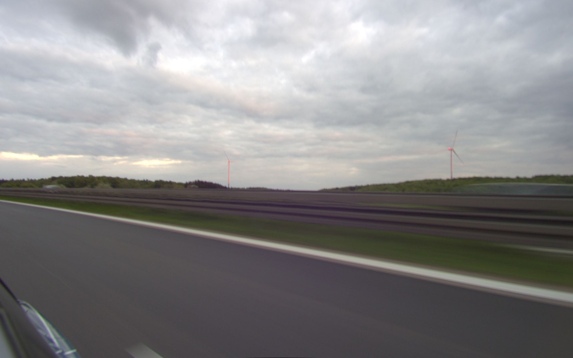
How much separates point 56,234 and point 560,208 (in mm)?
11690

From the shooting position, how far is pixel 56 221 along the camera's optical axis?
12461 mm

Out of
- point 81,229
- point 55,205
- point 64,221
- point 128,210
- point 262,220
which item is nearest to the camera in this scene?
point 262,220

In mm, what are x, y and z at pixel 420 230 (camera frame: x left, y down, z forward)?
(-2597, 955, 5563)

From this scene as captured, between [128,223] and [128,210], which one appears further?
[128,210]

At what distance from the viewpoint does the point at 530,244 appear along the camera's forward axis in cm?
454

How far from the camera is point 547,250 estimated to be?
4780 mm

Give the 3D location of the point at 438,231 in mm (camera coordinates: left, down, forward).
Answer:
(-2821, 944, 5379)

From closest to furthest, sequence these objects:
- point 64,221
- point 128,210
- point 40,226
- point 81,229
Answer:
point 81,229, point 40,226, point 64,221, point 128,210

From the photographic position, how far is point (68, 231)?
9.62 metres

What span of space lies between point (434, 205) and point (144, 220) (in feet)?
35.0

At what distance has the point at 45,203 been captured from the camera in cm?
2325

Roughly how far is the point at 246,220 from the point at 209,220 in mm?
1570

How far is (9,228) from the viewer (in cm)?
1064

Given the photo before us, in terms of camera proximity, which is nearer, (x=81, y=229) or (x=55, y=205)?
(x=81, y=229)

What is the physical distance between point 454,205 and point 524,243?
112cm

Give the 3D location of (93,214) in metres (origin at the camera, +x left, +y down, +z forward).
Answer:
(9.47, 1.80, 14.99)

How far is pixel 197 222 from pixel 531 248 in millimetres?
8967

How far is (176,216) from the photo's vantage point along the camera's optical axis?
12099mm

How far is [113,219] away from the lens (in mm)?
12768

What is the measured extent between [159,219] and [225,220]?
301cm

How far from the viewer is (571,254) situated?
4.56 m

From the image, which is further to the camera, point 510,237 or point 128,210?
point 128,210
